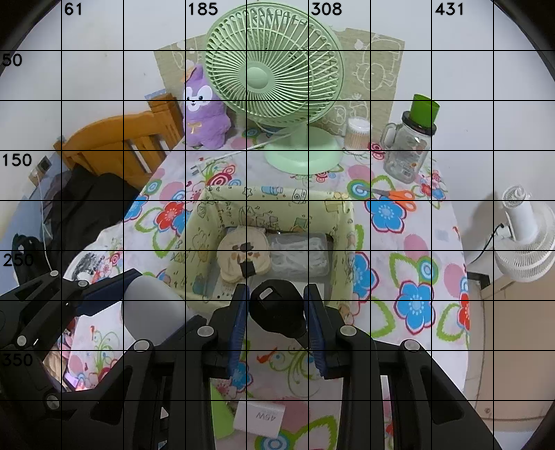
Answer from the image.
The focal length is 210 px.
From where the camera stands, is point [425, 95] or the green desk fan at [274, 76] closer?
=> The nearer to the camera, of point [425, 95] and the green desk fan at [274, 76], is the green desk fan at [274, 76].
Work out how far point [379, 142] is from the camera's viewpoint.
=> Relative to the camera, point [379, 142] sits at a depth of 464 millimeters.
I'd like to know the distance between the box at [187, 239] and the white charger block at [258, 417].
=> From the box at [187, 239] to the white charger block at [258, 417] it is 234 millimeters.
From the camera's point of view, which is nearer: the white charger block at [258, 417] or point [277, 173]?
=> Weighing the white charger block at [258, 417] against point [277, 173] for camera distance, the nearer is the white charger block at [258, 417].
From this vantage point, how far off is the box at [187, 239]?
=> Looking through the camera, the box at [187, 239] is about 242 millimeters away.
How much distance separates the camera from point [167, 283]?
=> Along the camera's viewing axis, point [167, 283] is 210 millimeters out.
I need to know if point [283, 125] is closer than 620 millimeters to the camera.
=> yes
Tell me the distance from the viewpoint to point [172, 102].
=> Point [172, 102] has a depth from the camera of 451 millimeters.
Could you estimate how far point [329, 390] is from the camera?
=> Point [329, 390] appears at a camera distance of 216 millimeters.
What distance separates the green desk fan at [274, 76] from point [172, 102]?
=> The green desk fan at [274, 76] and point [172, 102] are 406 millimeters apart.
